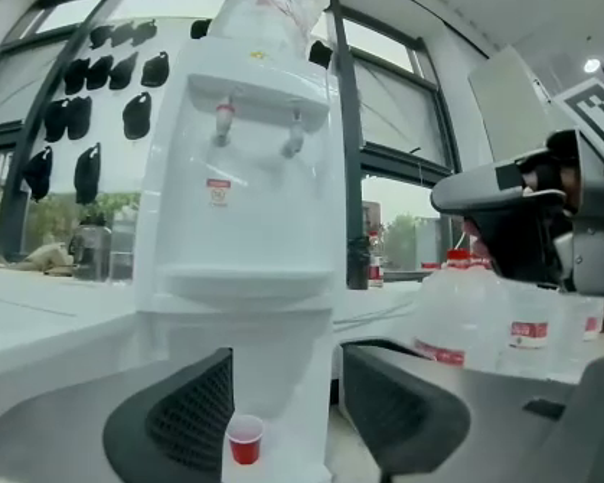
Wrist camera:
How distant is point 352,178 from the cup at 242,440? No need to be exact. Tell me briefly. roughly 106 centimeters
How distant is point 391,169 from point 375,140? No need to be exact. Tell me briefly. roughly 19 centimeters
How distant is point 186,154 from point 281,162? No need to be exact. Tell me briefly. roughly 15 centimeters
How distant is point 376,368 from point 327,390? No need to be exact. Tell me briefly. roughly 35 centimeters
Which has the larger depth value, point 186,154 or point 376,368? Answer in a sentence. That would be point 186,154.
